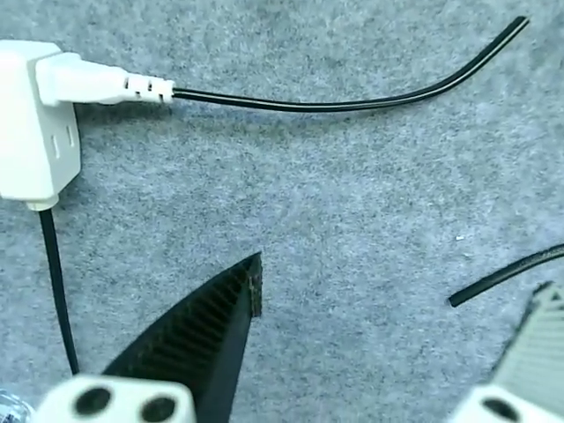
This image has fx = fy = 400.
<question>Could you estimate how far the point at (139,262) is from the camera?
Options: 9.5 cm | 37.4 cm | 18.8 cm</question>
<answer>18.8 cm</answer>
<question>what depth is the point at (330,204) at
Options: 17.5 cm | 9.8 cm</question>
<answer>17.5 cm</answer>
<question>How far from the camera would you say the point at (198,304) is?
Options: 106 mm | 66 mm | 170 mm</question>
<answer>106 mm</answer>
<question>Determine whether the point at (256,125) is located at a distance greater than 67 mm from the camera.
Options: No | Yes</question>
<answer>Yes</answer>
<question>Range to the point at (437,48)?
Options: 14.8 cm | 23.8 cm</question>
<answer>14.8 cm</answer>
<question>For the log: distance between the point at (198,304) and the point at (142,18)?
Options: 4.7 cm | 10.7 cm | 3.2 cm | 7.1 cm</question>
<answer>10.7 cm</answer>
